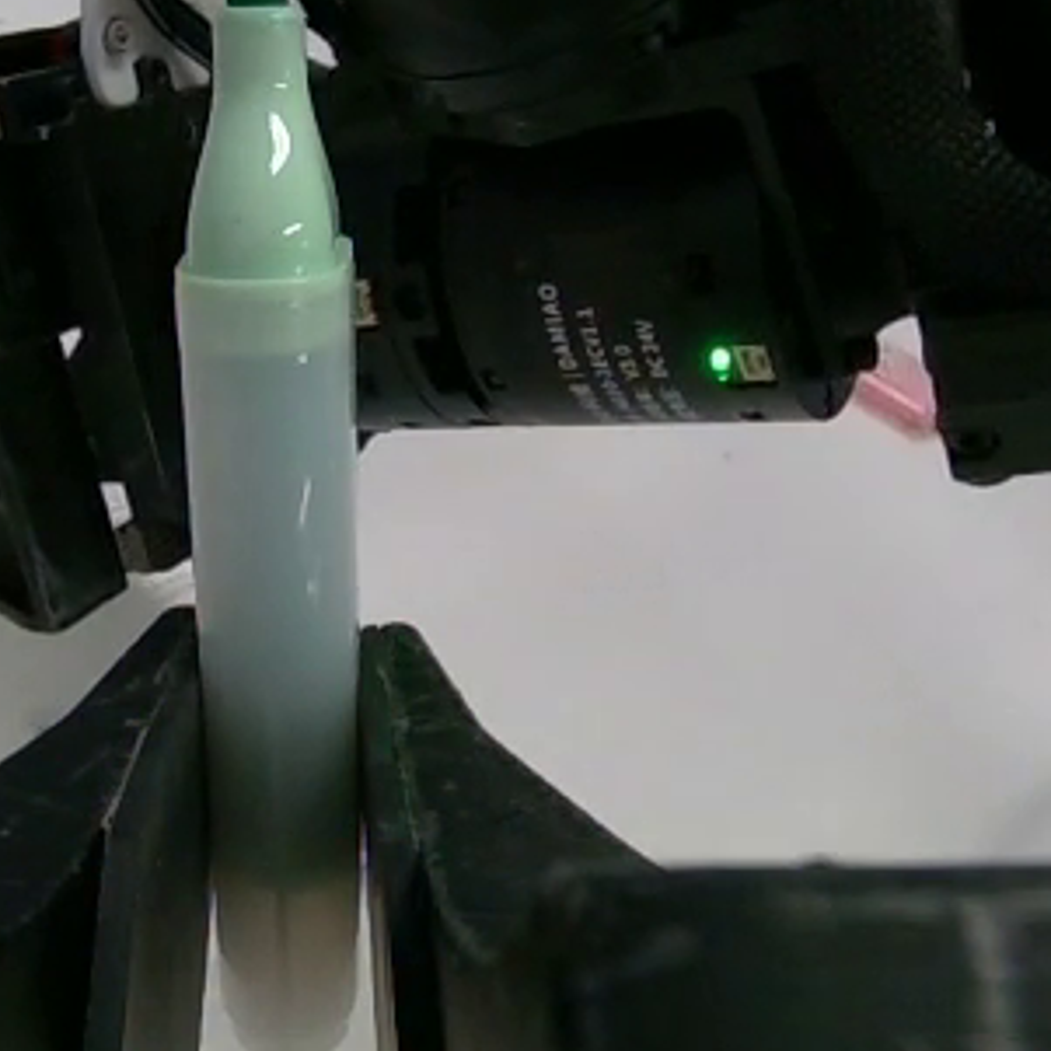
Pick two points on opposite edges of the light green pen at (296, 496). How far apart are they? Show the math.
True size ≈ 1.4 cm
Opposite edges: (190, 500), (354, 495)
Size in pixels = √((354 − 190)² + (500 − 495)²) = 164 px
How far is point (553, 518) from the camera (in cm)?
41.0
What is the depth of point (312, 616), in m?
0.115
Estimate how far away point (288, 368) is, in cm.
10.7
